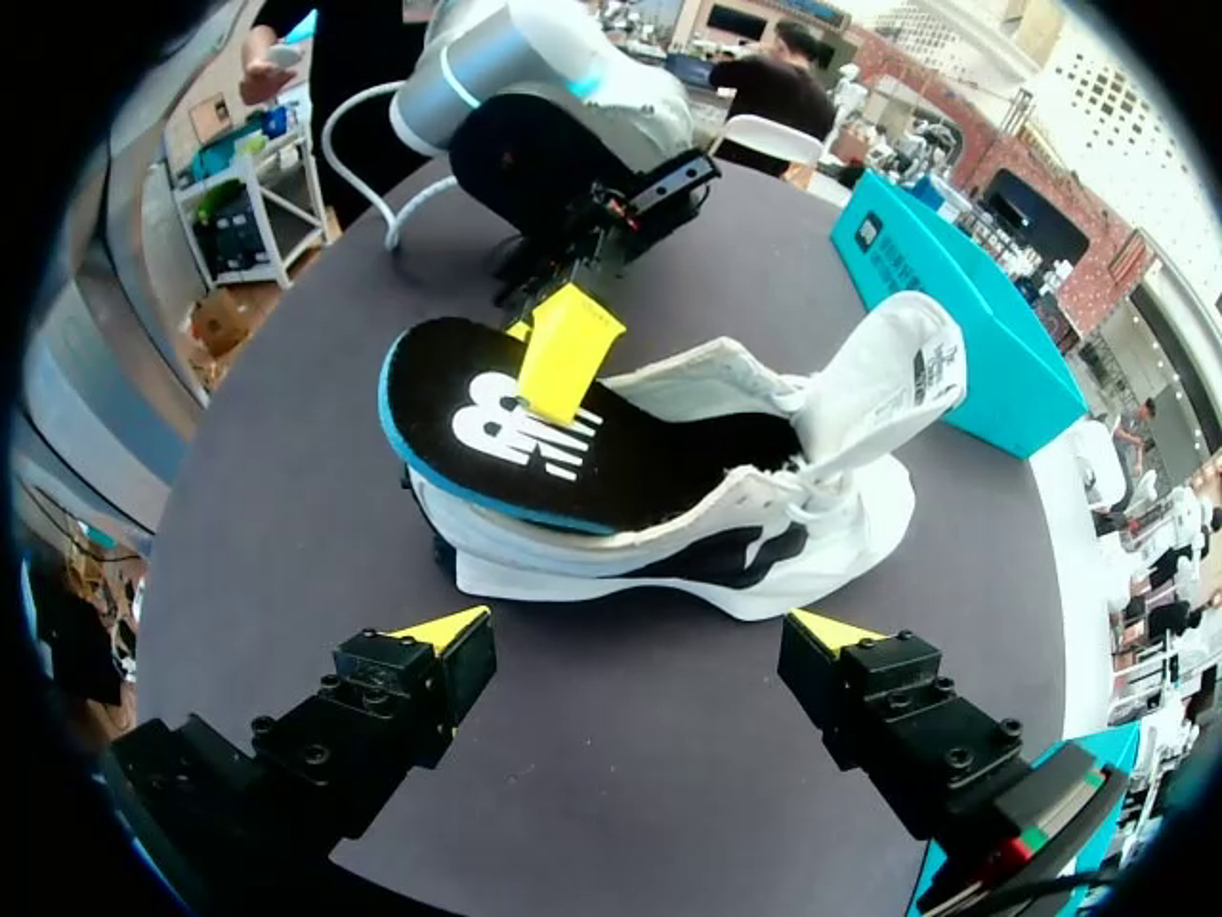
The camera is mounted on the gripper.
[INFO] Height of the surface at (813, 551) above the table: 54 mm
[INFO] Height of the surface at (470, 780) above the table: 0 mm
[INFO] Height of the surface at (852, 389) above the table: 118 mm
